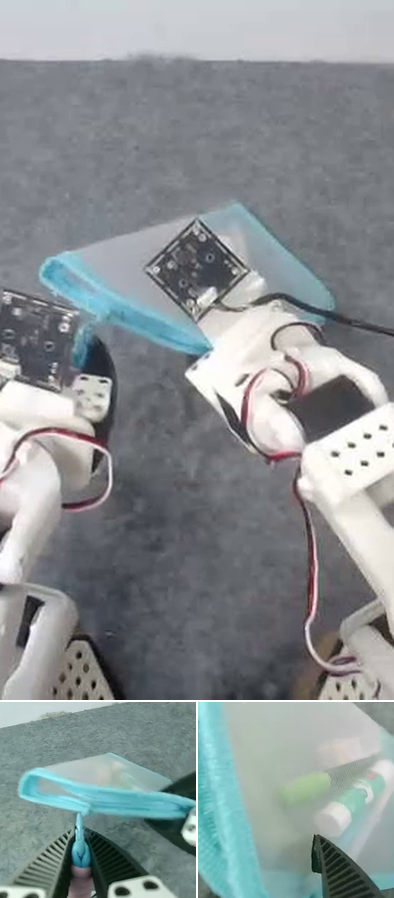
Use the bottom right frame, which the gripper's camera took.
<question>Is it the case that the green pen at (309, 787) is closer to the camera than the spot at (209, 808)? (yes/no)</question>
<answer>no</answer>
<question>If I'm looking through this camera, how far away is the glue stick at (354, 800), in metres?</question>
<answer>0.201 metres</answer>
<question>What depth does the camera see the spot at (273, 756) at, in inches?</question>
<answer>7.5 inches</answer>
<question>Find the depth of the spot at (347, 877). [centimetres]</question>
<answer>9.8 centimetres</answer>
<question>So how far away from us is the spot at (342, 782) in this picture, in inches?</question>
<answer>8.1 inches</answer>
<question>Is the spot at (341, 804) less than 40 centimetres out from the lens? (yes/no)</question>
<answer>yes</answer>
